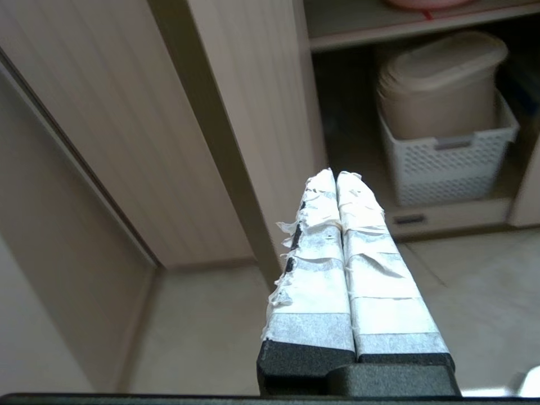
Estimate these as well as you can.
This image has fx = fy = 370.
I need to know which of point (x=68, y=349) and point (x=91, y=27) is farther from the camera. point (x=68, y=349)
What is the distance between point (x=8, y=22) and point (x=486, y=301), measured point to point? Use inches. Number only. 37.3
What's the depth to point (x=441, y=292)? Use inches. Number only. 30.3
Please tell me whether point (x=40, y=58) or point (x=486, y=301) is farther from the camera. point (x=486, y=301)
